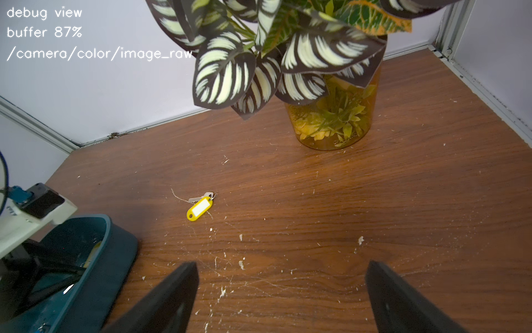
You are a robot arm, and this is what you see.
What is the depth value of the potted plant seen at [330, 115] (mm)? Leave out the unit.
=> 269
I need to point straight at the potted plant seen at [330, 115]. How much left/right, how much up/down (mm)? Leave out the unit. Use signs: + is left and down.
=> [-74, -31]
